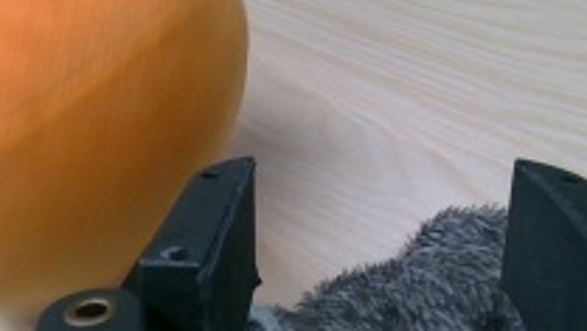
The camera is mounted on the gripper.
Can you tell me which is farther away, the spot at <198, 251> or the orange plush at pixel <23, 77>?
The orange plush at pixel <23, 77> is more distant.

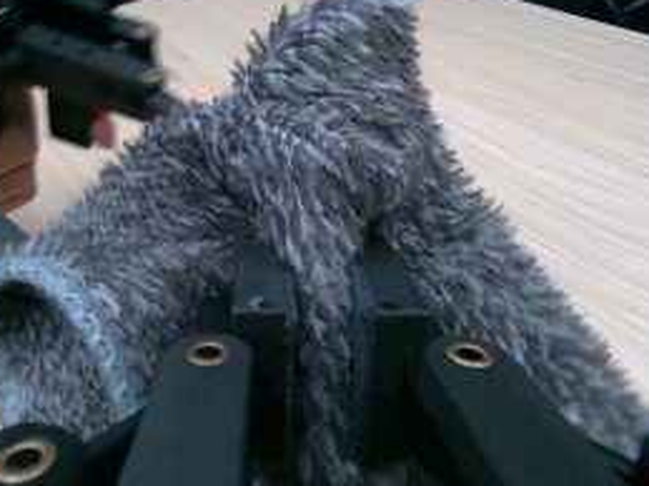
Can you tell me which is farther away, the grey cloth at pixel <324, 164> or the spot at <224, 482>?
The grey cloth at pixel <324, 164> is more distant.

